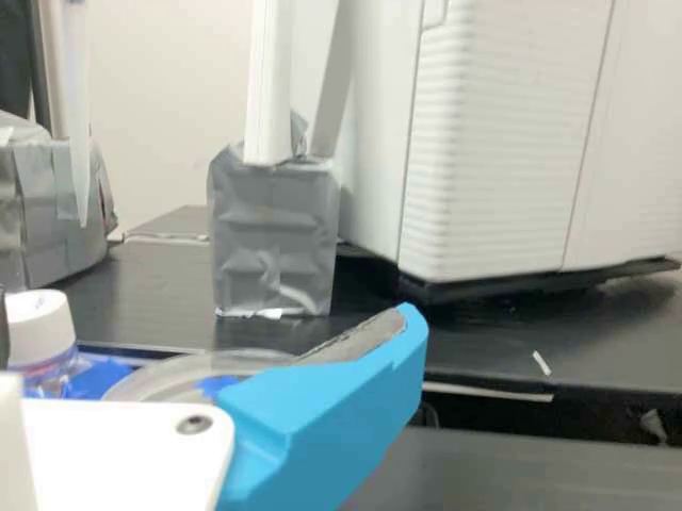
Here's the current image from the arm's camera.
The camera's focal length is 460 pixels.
Estimate how far the point at column 42, row 25 lies from the small bottle at column 46, row 374 in the physical scene.
The real-world distance between the small bottle at column 46, row 374 and the point at column 42, row 25 is approximately 129.9 cm.
Tell me how far into the scene the small bottle at column 46, row 374 sits, measured from the camera.
The small bottle at column 46, row 374 has a depth from the camera of 23.8 cm.
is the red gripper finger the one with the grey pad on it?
The finger with the grey pad is blue, not red.
Determine the distance from the point at column 197, row 394 to the point at column 632, row 114.
The Euclidean distance from the point at column 197, row 394 to the point at column 632, row 114 measures 36.4 cm.
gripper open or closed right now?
can't tell, only one finger is clearly visible
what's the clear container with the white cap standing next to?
a round clear dish
